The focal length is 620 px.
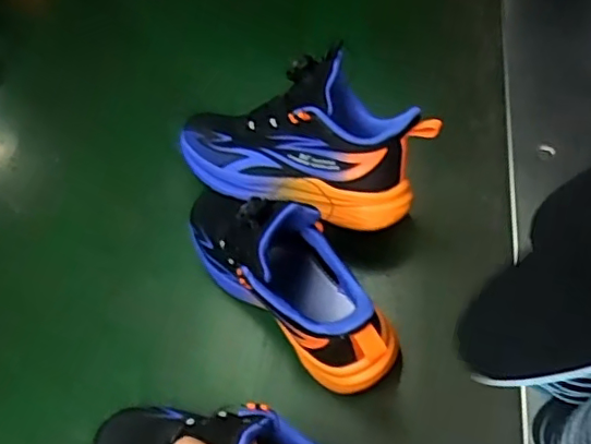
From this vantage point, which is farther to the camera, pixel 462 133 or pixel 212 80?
pixel 212 80

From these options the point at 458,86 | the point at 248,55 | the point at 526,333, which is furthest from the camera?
the point at 248,55

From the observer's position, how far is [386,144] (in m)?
0.538

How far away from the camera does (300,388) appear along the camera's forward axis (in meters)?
0.573

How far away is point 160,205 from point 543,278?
1.572 feet

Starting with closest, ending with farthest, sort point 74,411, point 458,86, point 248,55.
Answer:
1. point 74,411
2. point 458,86
3. point 248,55

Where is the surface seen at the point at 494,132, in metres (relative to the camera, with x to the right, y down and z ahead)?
(0.210, -0.094, 0.646)

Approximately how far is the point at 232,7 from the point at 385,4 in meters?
0.221

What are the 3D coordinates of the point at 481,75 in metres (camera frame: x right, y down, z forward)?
(0.208, -0.164, 0.684)

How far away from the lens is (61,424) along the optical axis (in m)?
0.555

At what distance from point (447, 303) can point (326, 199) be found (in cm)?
14.5

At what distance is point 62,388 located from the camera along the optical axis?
22.56 inches

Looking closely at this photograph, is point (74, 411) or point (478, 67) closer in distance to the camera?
point (74, 411)

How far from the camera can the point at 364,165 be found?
1.795 feet

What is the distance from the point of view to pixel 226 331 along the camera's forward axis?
0.610 metres

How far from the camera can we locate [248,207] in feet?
1.574

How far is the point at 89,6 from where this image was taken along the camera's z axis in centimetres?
101.7

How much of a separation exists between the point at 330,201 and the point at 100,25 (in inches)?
24.23

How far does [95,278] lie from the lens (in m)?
0.648

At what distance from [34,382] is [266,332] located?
21.2 centimetres

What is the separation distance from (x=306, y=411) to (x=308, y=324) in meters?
0.123

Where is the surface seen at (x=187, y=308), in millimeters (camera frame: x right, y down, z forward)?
(-106, 84, 624)
